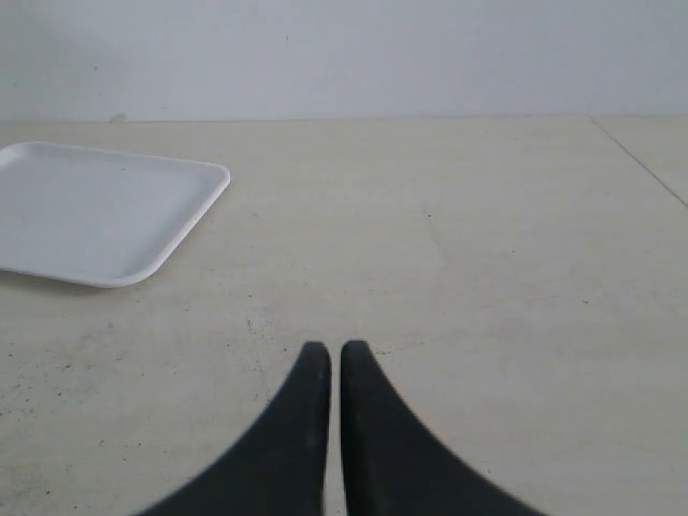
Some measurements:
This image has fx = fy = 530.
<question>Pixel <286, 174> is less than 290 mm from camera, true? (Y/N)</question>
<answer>N.</answer>
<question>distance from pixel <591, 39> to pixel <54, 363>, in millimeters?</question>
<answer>613 mm.</answer>
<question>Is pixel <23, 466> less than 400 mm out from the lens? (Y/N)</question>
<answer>Y.</answer>
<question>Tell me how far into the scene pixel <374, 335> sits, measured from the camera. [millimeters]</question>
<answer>352 mm.</answer>
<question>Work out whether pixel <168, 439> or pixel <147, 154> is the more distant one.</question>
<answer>Pixel <147, 154>.</answer>
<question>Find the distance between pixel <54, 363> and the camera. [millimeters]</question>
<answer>334 mm.</answer>
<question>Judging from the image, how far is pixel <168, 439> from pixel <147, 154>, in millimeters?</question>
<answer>380 mm.</answer>
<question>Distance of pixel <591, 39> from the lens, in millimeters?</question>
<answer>603 mm.</answer>
